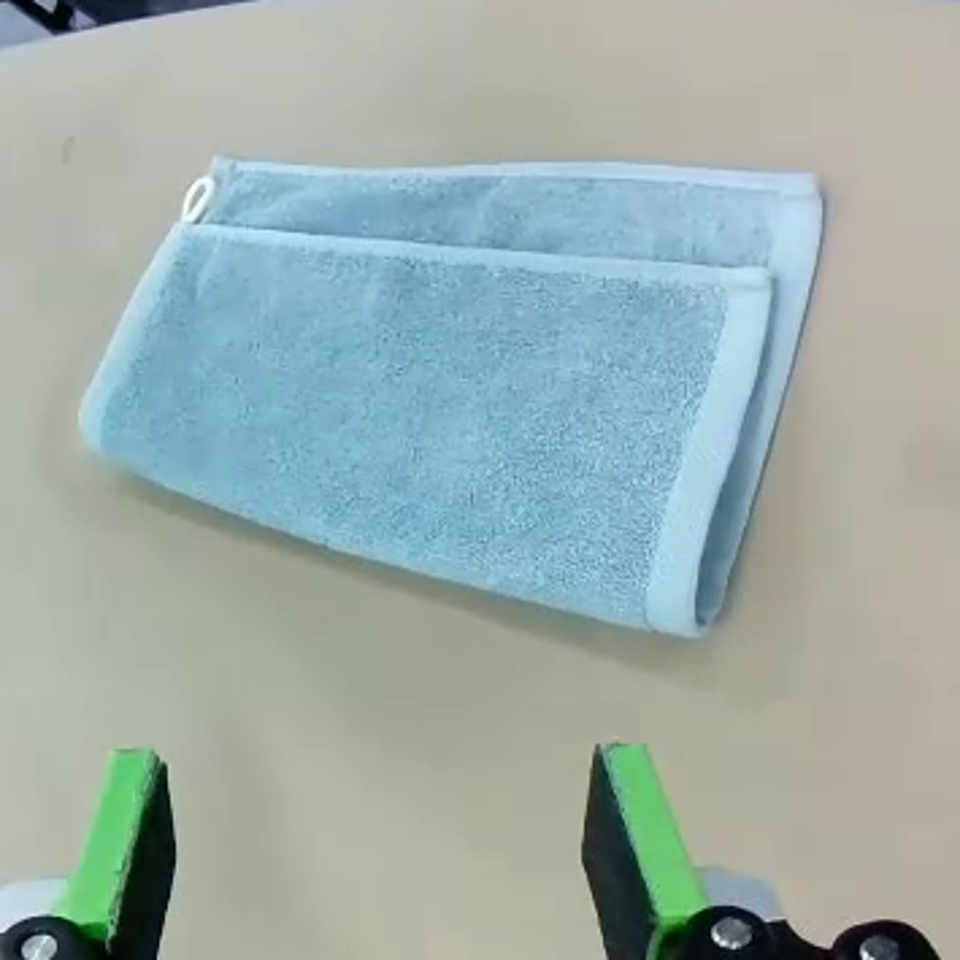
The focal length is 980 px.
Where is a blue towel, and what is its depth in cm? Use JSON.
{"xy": [504, 420], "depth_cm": 40.6}
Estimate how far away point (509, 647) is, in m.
0.397
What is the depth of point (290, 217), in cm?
49.8
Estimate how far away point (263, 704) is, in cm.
47.1
